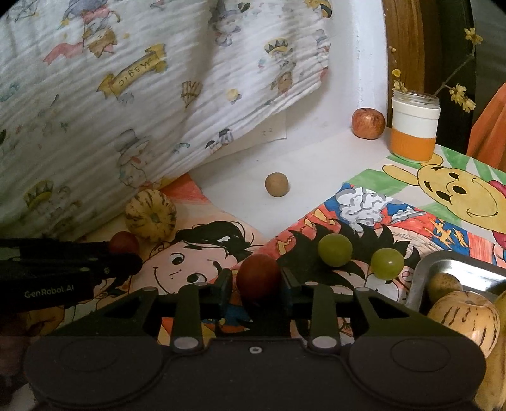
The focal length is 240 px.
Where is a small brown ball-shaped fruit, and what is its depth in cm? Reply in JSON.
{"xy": [276, 184], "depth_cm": 25.4}
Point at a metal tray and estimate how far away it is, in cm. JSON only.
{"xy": [443, 262], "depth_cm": 14.1}
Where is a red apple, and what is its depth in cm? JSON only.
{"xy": [368, 124], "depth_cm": 36.2}
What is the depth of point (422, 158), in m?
0.292
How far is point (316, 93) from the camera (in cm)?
34.7
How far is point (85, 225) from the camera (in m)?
0.199
